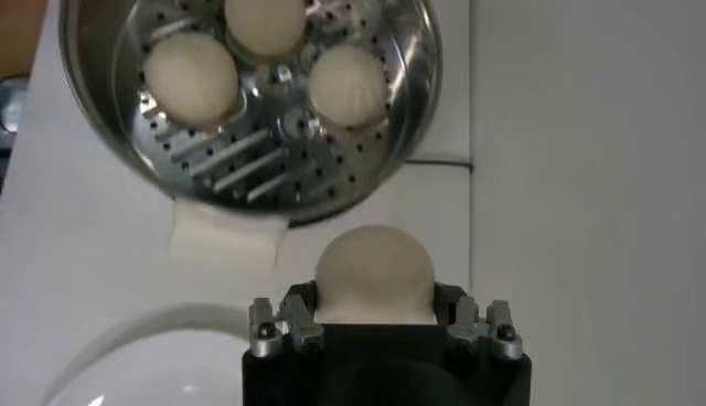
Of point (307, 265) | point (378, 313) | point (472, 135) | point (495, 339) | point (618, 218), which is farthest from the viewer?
point (472, 135)

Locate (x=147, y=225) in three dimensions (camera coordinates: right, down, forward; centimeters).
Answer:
(-26.1, 2.6, 44.6)

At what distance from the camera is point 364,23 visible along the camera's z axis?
15.02 inches

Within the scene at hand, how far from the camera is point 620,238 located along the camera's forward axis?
11.75 inches

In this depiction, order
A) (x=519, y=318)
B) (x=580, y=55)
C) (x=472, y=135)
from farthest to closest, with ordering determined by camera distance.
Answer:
1. (x=472, y=135)
2. (x=519, y=318)
3. (x=580, y=55)

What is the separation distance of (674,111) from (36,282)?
64.3cm

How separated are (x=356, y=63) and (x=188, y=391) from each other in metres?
0.414

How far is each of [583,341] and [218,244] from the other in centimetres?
32.5

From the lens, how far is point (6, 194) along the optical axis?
42.0 cm

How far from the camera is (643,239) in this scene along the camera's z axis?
280mm

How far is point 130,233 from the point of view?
1.446 feet

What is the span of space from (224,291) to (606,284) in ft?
1.343

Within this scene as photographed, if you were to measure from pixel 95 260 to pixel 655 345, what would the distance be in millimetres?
557

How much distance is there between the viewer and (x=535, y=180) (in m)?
0.410

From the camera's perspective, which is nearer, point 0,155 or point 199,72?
point 199,72

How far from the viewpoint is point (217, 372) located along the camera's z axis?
43.3 centimetres

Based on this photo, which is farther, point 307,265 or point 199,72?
point 307,265

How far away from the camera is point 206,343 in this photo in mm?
427

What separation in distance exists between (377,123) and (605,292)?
10.03 inches

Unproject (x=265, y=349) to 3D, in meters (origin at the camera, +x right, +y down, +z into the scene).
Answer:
(-0.036, 0.057, 0.141)

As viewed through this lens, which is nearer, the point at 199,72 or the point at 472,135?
the point at 199,72

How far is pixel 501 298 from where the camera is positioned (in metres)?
0.447

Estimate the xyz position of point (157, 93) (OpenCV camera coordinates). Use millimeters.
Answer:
(-170, -95, 305)
